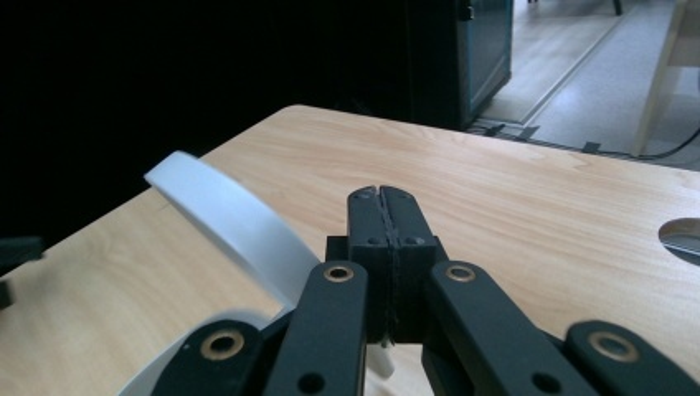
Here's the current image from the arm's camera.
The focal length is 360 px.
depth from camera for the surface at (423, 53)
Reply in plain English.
The scene depth at the surface at (423, 53) is 1.30 metres.
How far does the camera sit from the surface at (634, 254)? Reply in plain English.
The camera's distance to the surface at (634, 254) comes out to 0.25 metres.
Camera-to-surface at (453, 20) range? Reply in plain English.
Relative to the camera, the surface at (453, 20) sits at a depth of 1.22 metres.
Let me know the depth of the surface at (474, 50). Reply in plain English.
Along the camera's viewing axis, the surface at (474, 50) is 1.42 metres out.
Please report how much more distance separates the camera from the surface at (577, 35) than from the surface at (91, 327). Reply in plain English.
The distance from the camera to the surface at (577, 35) exceeds that to the surface at (91, 327) by 1.86 metres.
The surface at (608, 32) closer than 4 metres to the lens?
Yes.
